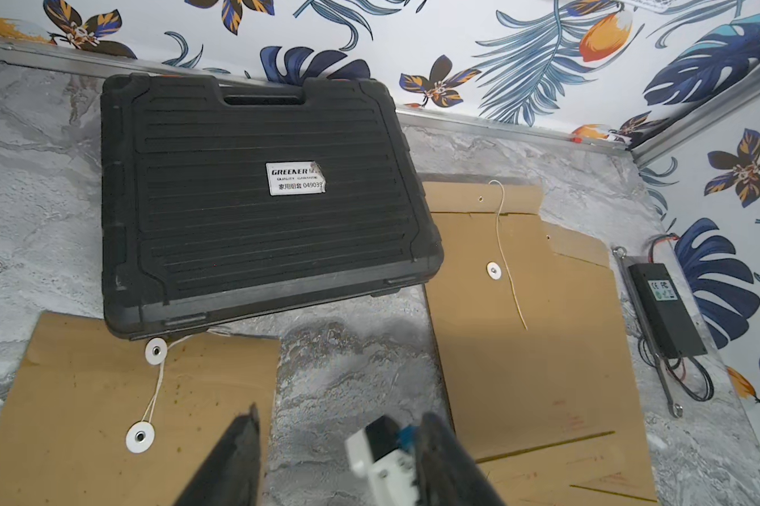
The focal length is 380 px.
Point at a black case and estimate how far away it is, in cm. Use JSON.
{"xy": [218, 250], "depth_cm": 37.6}
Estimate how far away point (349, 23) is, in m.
0.513
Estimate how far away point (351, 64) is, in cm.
57.3
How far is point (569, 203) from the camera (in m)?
0.674
